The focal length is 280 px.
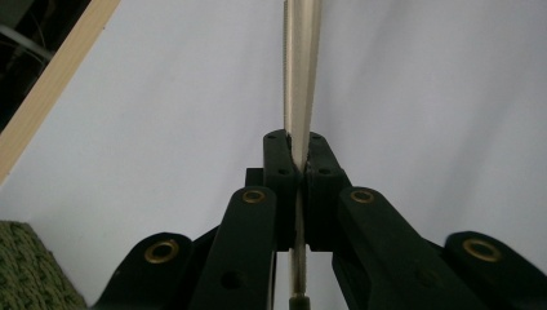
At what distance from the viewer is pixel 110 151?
0.27 meters

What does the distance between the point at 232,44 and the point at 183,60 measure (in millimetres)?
54

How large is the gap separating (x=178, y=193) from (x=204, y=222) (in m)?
0.04

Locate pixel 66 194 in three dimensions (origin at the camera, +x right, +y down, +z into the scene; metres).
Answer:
(-0.206, 0.039, 0.275)

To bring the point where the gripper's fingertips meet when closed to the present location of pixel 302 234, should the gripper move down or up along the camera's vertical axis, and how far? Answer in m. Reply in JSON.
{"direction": "down", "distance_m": 0.030}

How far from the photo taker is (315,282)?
17.8cm

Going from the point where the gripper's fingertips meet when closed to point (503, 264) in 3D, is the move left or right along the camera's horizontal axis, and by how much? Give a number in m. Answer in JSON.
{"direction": "right", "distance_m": 0.042}

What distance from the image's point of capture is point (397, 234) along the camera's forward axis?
0.205 feet

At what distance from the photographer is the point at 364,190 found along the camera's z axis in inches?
3.14

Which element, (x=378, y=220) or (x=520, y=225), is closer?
(x=378, y=220)

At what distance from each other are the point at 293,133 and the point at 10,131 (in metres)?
0.46

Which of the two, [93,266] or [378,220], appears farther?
[93,266]

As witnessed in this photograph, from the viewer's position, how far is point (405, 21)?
8.24 inches

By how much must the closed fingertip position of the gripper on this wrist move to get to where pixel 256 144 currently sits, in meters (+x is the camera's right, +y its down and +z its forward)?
(-0.019, -0.004, 0.113)

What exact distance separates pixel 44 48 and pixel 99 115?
4.780 ft

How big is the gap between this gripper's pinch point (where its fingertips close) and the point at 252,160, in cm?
11.3

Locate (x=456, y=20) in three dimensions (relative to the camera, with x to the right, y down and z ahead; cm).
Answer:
(13.0, -9.6, 19.7)

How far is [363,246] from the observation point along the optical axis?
6.3 cm

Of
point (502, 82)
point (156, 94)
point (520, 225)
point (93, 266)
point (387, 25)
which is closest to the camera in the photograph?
point (520, 225)

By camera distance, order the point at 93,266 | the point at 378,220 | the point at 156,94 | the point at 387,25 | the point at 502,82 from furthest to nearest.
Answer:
the point at 156,94 → the point at 93,266 → the point at 387,25 → the point at 502,82 → the point at 378,220

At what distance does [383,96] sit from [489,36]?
78 millimetres

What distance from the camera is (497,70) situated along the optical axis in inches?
7.09

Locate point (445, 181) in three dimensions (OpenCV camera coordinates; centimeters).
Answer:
(10.6, 1.6, 17.2)

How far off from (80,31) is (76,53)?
0.04 m

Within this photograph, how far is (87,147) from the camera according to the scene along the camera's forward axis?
0.28 metres

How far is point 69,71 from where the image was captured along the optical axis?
367 millimetres
